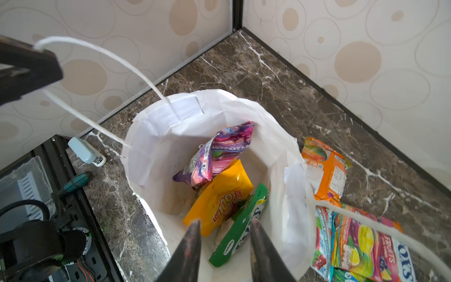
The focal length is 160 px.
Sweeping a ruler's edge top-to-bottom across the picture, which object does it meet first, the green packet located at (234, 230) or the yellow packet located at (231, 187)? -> the yellow packet
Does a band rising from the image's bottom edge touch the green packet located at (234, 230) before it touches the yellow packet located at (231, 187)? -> yes
